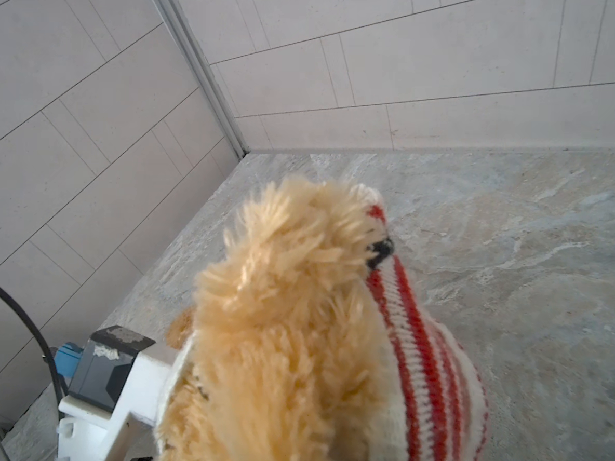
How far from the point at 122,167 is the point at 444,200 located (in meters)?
0.602

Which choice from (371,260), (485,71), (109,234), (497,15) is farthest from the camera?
(109,234)

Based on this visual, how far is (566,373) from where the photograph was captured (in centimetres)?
33.5

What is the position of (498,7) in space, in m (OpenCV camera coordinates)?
(0.238, -0.262, 0.488)

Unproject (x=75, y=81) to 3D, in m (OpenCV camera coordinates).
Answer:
(-0.420, -0.248, 0.616)

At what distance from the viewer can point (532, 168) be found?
1.717 feet

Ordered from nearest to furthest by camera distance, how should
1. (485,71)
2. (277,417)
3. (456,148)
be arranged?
1. (277,417)
2. (485,71)
3. (456,148)

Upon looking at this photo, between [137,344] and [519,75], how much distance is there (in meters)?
0.574

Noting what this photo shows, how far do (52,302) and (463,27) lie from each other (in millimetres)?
791

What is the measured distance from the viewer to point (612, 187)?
462 mm

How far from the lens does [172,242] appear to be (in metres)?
0.719

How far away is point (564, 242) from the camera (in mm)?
430

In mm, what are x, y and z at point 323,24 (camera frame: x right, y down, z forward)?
(22, -316, 612)

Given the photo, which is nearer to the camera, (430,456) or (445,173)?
(430,456)

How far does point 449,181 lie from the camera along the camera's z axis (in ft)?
1.845

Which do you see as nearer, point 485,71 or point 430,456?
point 430,456

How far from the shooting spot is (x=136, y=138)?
27.99 inches

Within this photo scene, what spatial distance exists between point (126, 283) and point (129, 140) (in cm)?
27.8

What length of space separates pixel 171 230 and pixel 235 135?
0.276 meters

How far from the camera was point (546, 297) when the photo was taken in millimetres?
391

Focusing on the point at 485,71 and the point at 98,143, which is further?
the point at 98,143

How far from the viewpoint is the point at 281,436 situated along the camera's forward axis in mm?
70

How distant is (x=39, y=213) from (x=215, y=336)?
675mm
